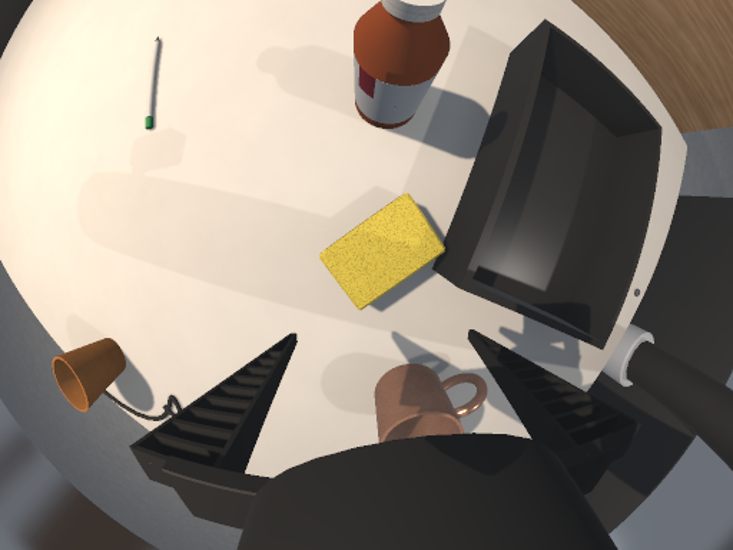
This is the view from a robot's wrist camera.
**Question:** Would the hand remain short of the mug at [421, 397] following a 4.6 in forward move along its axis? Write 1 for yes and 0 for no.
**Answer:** 0

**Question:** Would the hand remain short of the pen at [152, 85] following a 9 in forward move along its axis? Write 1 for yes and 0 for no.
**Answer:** 0

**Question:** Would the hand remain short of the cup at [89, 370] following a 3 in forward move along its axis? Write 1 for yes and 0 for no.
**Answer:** 0

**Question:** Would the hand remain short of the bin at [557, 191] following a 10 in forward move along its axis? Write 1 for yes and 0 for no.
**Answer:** 0

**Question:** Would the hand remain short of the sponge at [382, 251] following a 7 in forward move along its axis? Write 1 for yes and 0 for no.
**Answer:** 0

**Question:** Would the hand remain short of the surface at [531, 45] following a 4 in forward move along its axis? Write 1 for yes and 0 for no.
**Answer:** 0

